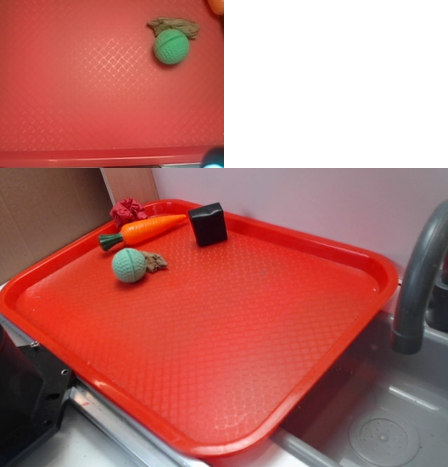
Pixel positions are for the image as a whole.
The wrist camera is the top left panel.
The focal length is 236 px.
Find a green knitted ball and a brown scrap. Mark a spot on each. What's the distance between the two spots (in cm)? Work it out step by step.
Green knitted ball: pixel (172, 46), depth ≈ 26.4 cm
Brown scrap: pixel (175, 26), depth ≈ 28.8 cm
Offset in the image plane ≈ 3.2 cm
Depth offset = 28.8 - 26.4 = 2.4 cm
Total distance = √(offset in the image plane² + depth offset²) = √(3.2² + 2.4²) = 4.0 cm
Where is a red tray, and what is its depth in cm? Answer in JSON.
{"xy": [40, 146], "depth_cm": 28.8}
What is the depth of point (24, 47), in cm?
29.9
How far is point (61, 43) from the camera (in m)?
0.301
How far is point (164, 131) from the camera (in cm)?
29.3
